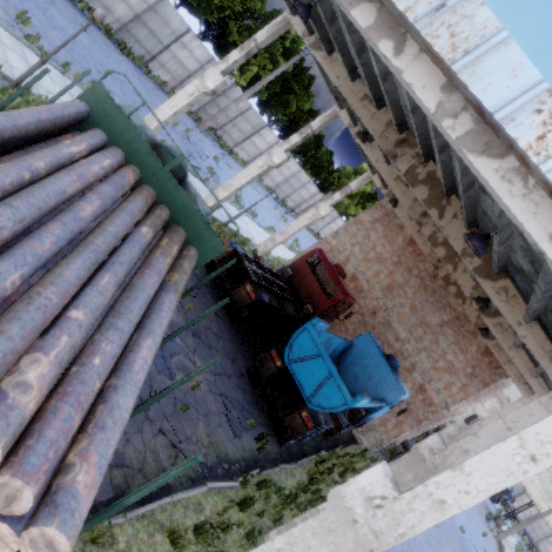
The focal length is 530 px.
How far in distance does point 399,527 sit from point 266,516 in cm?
901

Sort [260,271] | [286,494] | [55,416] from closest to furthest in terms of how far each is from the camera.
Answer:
[55,416] < [286,494] < [260,271]

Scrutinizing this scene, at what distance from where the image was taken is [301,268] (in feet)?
82.2

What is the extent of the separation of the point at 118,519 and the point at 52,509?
20.0 feet

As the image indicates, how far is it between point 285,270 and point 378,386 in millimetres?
6998

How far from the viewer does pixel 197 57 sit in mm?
33011

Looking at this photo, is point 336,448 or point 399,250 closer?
point 336,448

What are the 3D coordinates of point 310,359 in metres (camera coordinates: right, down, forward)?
(1.04, 2.54, 16.63)

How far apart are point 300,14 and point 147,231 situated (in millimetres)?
7436

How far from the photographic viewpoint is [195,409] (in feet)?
45.0

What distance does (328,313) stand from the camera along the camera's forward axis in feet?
81.4

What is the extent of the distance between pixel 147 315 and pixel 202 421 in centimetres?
812

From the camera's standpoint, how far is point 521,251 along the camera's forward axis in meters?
9.94

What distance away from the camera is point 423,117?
38.1ft

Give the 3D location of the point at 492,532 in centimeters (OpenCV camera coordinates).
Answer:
(2012, 2365, 5116)

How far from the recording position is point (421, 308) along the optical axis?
26544 millimetres

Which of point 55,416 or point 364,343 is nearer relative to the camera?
point 55,416

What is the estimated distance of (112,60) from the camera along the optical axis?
85.8 ft

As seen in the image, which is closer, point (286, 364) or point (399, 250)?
point (286, 364)

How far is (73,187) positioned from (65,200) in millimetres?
234

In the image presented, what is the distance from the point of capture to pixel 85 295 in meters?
5.18

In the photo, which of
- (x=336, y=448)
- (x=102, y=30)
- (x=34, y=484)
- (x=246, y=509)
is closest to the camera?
(x=34, y=484)

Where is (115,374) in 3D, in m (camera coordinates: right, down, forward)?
(-1.51, 0.91, 5.05)
